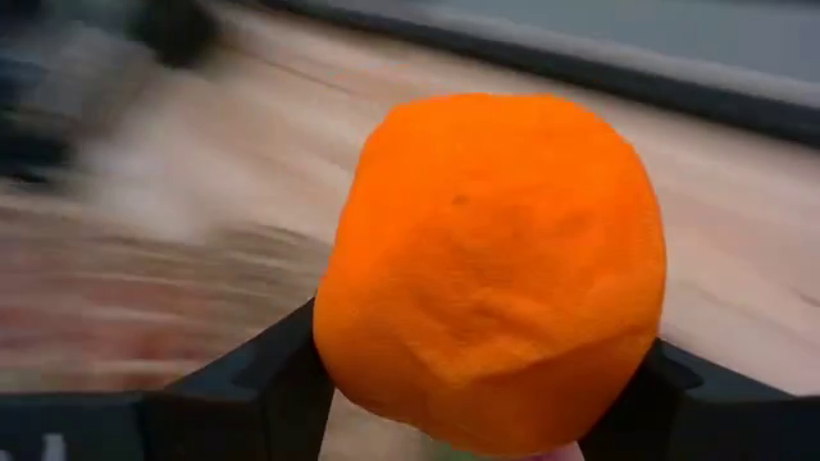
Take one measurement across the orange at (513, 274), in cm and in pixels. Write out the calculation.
Actual span ≈ 5.9 cm
Endpoints: (339, 221), (659, 319)
Span in pixels = sqrt((659 - 339)^2 + (319 - 221)^2) = 335 px
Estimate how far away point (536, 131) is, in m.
0.072
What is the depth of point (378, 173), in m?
0.078
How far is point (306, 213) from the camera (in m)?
0.355
